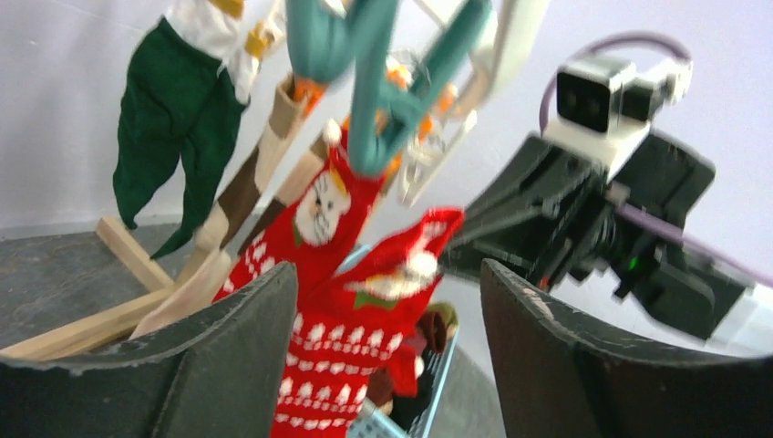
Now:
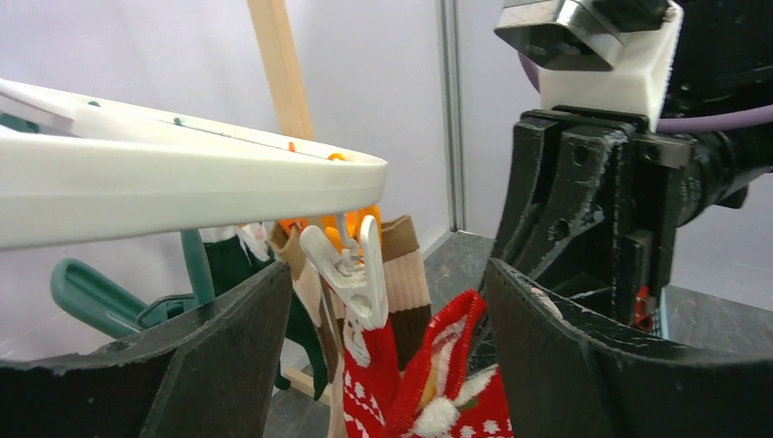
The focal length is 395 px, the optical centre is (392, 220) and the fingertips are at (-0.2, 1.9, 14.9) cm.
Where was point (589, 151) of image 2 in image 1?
[579, 164]
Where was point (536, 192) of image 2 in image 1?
[526, 178]
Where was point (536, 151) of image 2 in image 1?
[539, 155]
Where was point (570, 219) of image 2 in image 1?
[546, 198]
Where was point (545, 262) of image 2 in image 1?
[516, 216]
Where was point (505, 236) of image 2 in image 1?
[492, 195]
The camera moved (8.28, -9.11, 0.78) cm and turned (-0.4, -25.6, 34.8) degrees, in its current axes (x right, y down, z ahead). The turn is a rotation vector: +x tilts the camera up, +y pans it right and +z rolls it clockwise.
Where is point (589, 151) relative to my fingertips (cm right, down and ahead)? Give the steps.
Same point in image 1: (579, 164)
Lens distortion: small
Corrected for the turn = (579, 164) rotated by (0.4, 25.6, -34.8) degrees = (755, -58)
Parallax in y = -58 - 151 = -209 px
Pixels from centre = -58 - 220 = -278 px
Depth = (focal length · move down - pixels from centre · move ahead) / parallax = (395 · (-9.11) - (-278) · 0.78) / (-209) = (-3598.45 - (-216.84)) / (-209) = -3381.61 / (-209) = 16.2 cm
Right of the camera = (x - centre x) · depth / focal length = (589 - 392) · 16.2 / 395 = 8.1 cm
Down from the camera = (y - centre y) · depth / focal length = (151 - 220) · 16.2 / 395 = -2.8 cm
From the fingertips = (right, down, depth) - fingertips = (8.1, -2.8, 16.2) - (-0.2, 1.9, 14.9) = (8.3, -4.7, 1.3) cm
Between the fingers? no
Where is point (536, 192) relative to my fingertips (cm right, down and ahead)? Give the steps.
Same point in image 1: (526, 178)
Lens distortion: small
Corrected for the turn = (526, 178) rotated by (0.4, 25.6, -34.8) degrees = (692, 12)
Parallax in y = 12 - 192 = -180 px
Pixels from centre = 12 - 220 = -208 px
Depth = (focal length · move down - pixels from centre · move ahead) / parallax = (395 · (-9.11) - (-208) · 0.78) / (-180) = (-3598.45 - (-162.24)) / (-180) = -3436.21 / (-180) = 19.1 cm
Right of the camera = (x - centre x) · depth / focal length = (536 - 392) · 19.1 / 395 = 7.0 cm
Down from the camera = (y - centre y) · depth / focal length = (192 - 220) · 19.1 / 395 = -1.4 cm
From the fingertips = (right, down, depth) - fingertips = (7.0, -1.4, 19.1) - (-0.2, 1.9, 14.9) = (7.2, -3.3, 4.2) cm
Between the fingers? no
